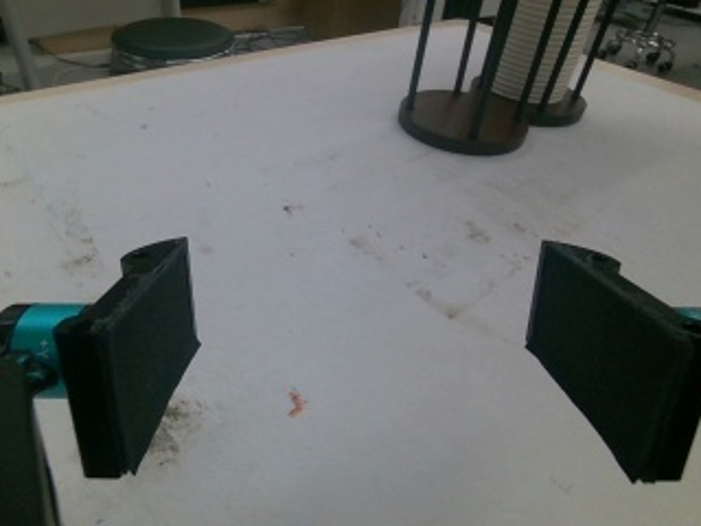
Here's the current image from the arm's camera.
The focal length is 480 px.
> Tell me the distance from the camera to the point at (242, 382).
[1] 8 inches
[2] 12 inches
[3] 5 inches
[1]
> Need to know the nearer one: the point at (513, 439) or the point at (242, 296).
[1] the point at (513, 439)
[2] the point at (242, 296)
[1]
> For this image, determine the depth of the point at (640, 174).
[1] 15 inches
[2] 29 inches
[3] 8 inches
[1]
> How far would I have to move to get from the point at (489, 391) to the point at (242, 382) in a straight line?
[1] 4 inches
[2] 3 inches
[1]
